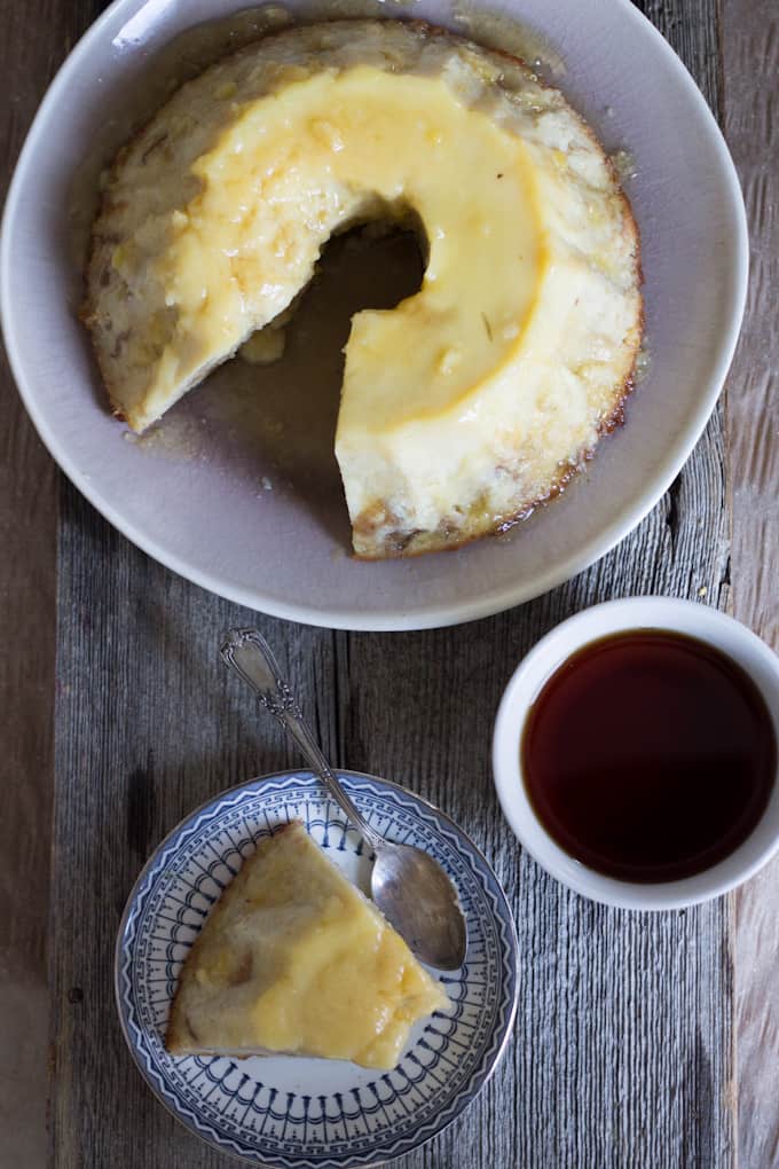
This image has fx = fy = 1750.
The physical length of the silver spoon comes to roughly 141 millimeters.
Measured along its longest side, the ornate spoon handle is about 91 millimeters.
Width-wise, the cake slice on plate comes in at 86 millimeters.
